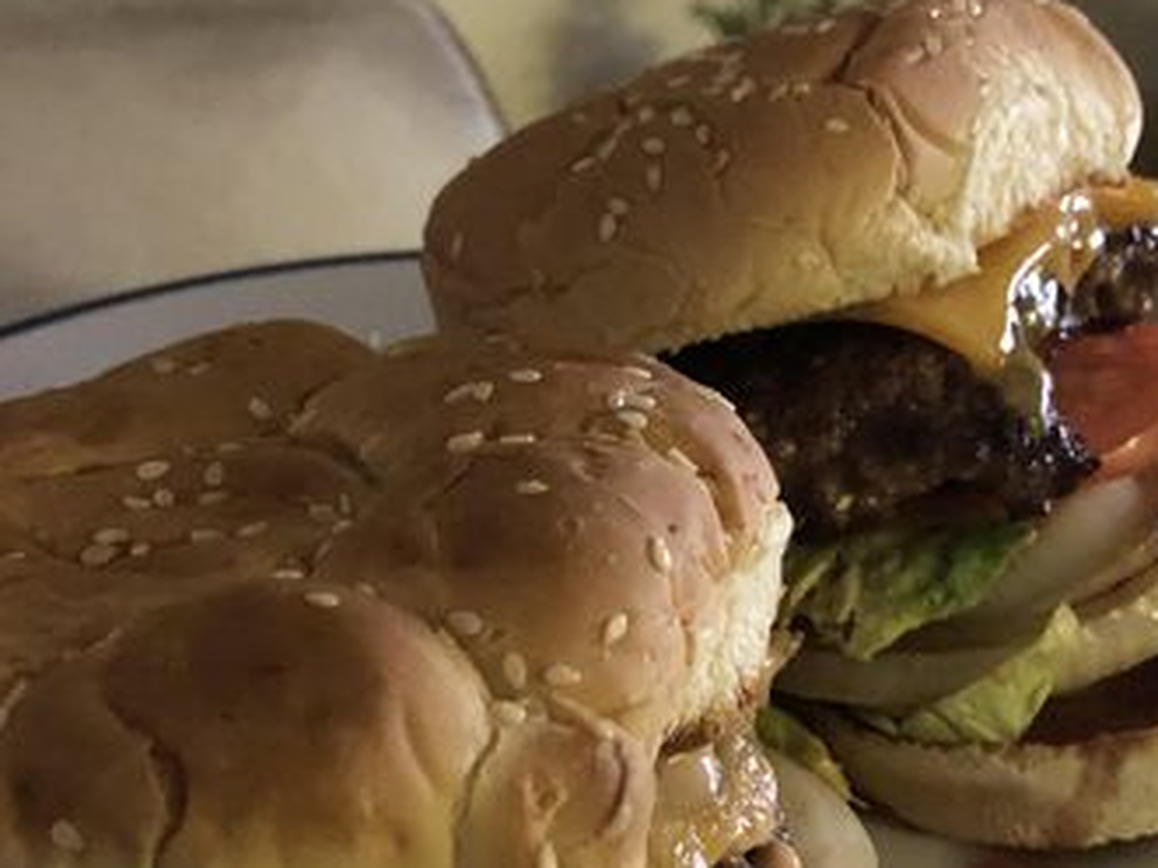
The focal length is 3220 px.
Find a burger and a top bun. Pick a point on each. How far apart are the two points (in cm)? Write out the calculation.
Burger: at (956, 404), depth ≈ 44.1 cm
Top bun: at (785, 173), depth ≈ 42.5 cm
Difference across the image ≈ 3.7 cm
Depth difference = 44.1 - 42.5 = 1.6 cm
Straight-line distance = √(difference across the image² + depth difference²) = √(3.7² + 1.6²) = 4.0 cm
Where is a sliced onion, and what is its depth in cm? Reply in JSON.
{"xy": [1103, 617], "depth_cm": 45.3}
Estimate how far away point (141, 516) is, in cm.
36.7
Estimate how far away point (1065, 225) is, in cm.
45.5
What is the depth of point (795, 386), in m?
0.440
